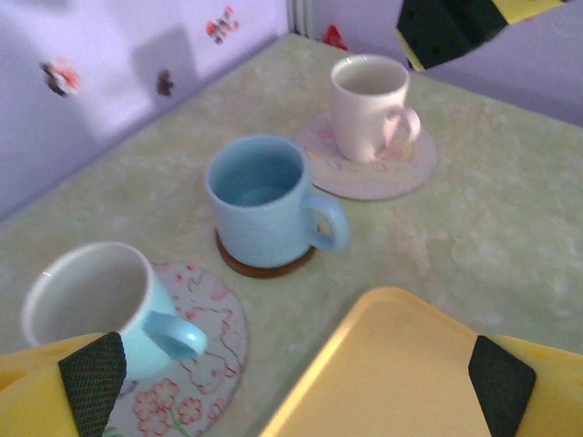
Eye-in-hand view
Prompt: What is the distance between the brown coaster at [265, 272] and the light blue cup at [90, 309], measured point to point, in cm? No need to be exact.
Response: I get 15 centimetres.

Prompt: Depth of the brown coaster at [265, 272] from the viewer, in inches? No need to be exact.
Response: Around 14 inches.

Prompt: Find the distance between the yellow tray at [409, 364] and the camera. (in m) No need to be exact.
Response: It's roughly 0.29 metres from the lens.

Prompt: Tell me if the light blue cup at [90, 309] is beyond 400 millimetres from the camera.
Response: no

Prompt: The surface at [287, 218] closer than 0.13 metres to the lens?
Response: no

